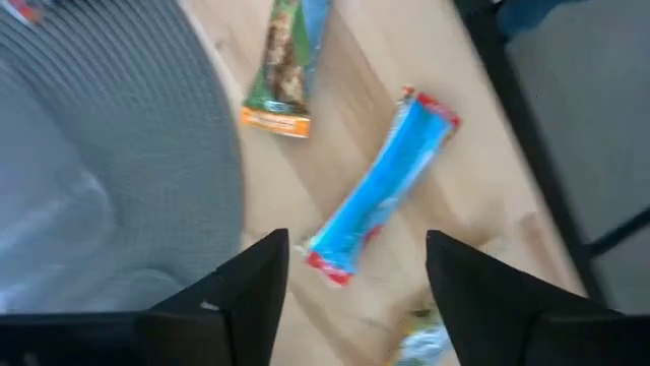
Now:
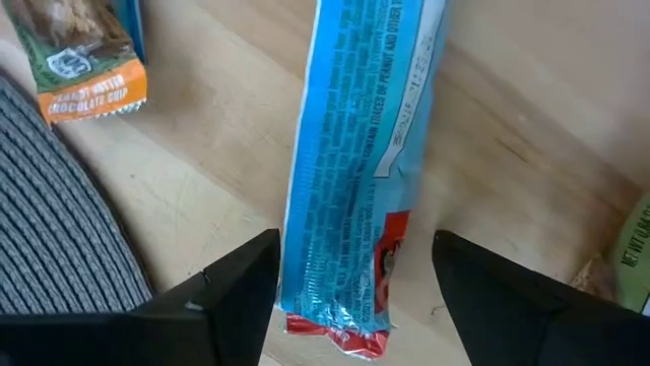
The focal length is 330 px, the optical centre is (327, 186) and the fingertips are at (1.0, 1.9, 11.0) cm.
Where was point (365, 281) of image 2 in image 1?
[357, 247]
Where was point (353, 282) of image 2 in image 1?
[352, 245]
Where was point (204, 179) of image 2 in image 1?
[296, 178]
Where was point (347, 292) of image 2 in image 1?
[348, 249]
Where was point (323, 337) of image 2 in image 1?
[323, 270]
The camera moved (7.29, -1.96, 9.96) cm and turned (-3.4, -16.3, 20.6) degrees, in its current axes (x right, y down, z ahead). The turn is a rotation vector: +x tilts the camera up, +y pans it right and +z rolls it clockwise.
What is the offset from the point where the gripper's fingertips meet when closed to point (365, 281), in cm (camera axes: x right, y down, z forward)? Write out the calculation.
Match in image 1: (357, 247)
Lens distortion: small
Without the rotation = (357, 247) rotated by (3.4, 16.3, -20.6) degrees = (472, 198)
Shift in x = 472 - 365 = 107 px
Pixels from centre = 472 - 327 = 145 px
Depth = (focal length · move right - pixels from centre · move ahead) / shift = (330 · 7.29 - 145 · 9.96) / 107 = (2405.7 - 1444.2) / 107 = 961.5 / 107 = 9.0 cm
Right of the camera = (x - centre x) · depth / focal length = (365 - 327) · 9.0 / 330 = 1.0 cm
Down from the camera = (y - centre y) · depth / focal length = (281 - 186) · 9.0 / 330 = 2.6 cm
Offset = (right, down, depth) - fingertips = (1.0, 2.6, 9.0) - (1.0, 1.9, 11.0) = (0.0, 0.7, -2.0) cm
Would the fingertips close on that exact spot? yes
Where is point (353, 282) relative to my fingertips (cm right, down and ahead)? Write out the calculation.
Match in image 1: (352, 245)
Lens distortion: small
Without the rotation = (352, 245) rotated by (3.4, 16.3, -20.6) degrees = (466, 198)
Shift in x = 466 - 353 = 113 px
Pixels from centre = 466 - 327 = 139 px
Depth = (focal length · move right - pixels from centre · move ahead) / shift = (330 · 7.29 - 139 · 9.96) / 113 = (2405.7 - 1384.44) / 113 = 1021.26 / 113 = 9.0 cm
Right of the camera = (x - centre x) · depth / focal length = (353 - 327) · 9.0 / 330 = 0.7 cm
Down from the camera = (y - centre y) · depth / focal length = (282 - 186) · 9.0 / 330 = 2.6 cm
Offset = (right, down, depth) - fingertips = (0.7, 2.6, 9.0) - (1.0, 1.9, 11.0) = (-0.3, 0.7, -2.0) cm
Would the fingertips close on that exact spot? yes
